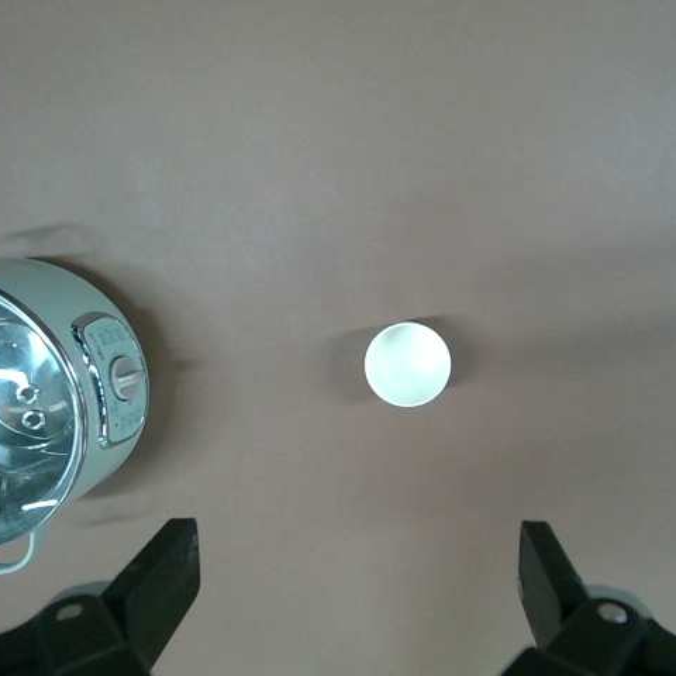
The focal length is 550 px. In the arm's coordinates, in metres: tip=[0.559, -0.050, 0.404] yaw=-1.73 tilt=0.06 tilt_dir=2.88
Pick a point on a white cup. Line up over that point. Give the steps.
White cup: at (409, 358)
Where the gripper would land: (384, 359)
Gap right in the picture ≈ 0.022 m
Gap up in the picture ≈ 0.002 m
Picture right, in the arm's axes = (cos(yaw), sin(yaw)) = (cos(-1.73), sin(-1.73)) = (-0.159, -0.987)
Picture up, in the arm's axes = (-sin(yaw), cos(yaw)) = (0.987, -0.159)
Move = gap right × picture right + gap up × picture up = 0.022 × (-0.159, -0.987) + 0.002 × (0.987, -0.159) = (-0.002, -0.022) m
Goal = tip + move = (0.559, -0.050) + (-0.002, -0.022) = (0.557, -0.072) m
Distance to move = √((-0.002)² + (-0.022)²) = 0.022 m
Lined up to begin with (within 0.02 m)? 0.022 ≥ 0.02, so no
